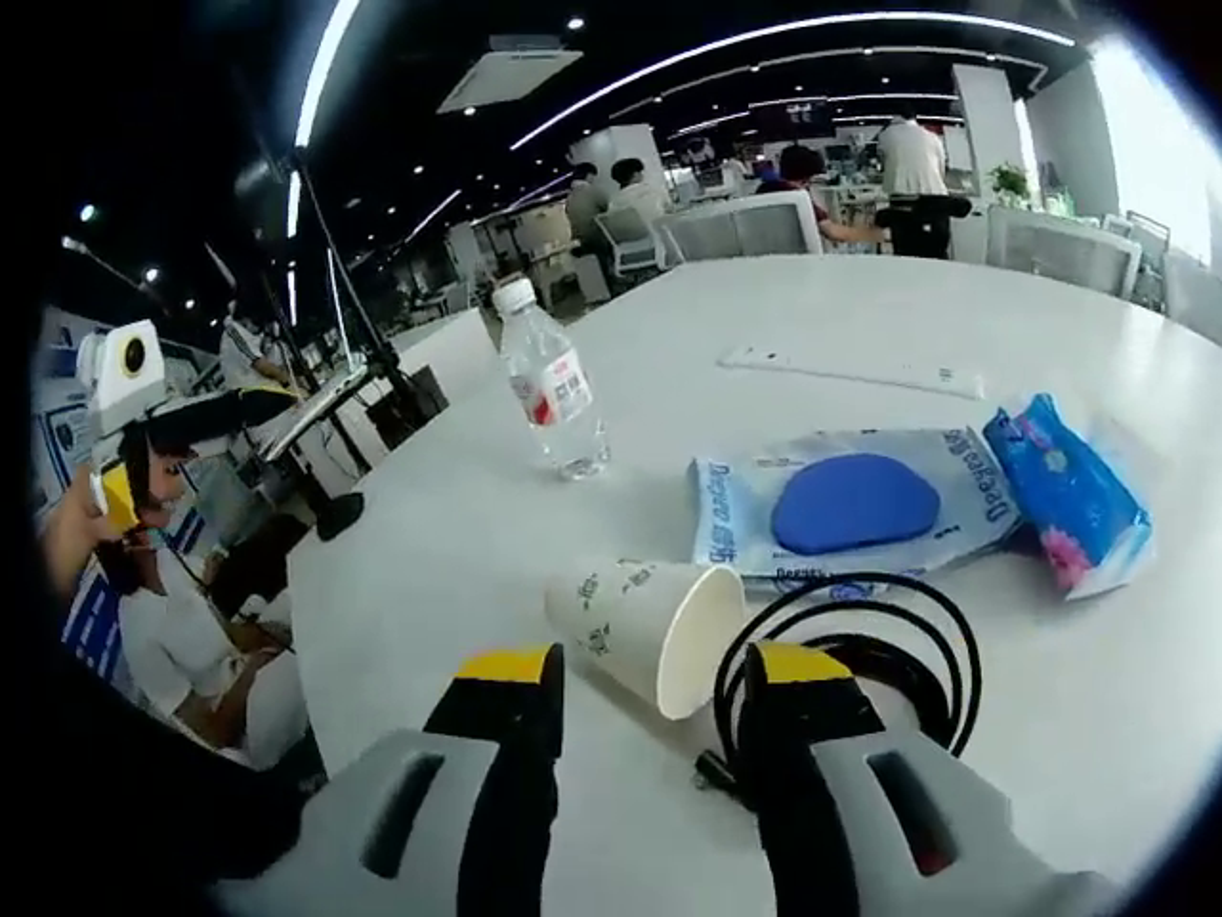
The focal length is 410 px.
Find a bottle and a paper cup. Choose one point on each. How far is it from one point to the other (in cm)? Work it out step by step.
Bottle: at (548, 381), depth ≈ 30.1 cm
Paper cup: at (655, 621), depth ≈ 16.7 cm
Difference across the image ≈ 15.4 cm
Depth difference = 30.1 - 16.7 = 13.4 cm
Straight-line distance = √(difference across the image² + depth difference²) = √(15.4² + 13.4²) = 20.4 cm
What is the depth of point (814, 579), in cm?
20.7
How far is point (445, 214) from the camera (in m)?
4.78
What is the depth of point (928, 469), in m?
0.24
